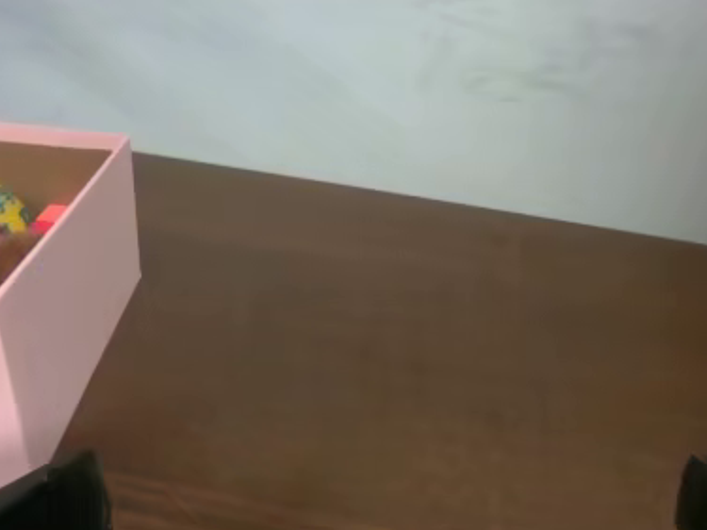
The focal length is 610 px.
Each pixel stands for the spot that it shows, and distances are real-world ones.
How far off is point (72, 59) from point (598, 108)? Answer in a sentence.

The vector from point (598, 108) to point (72, 59) has a length of 19.9 inches.

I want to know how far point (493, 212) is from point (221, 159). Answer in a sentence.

Point (221, 159) lies at a distance from point (493, 212) of about 11.1 inches.

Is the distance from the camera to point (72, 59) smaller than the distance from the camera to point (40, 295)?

No

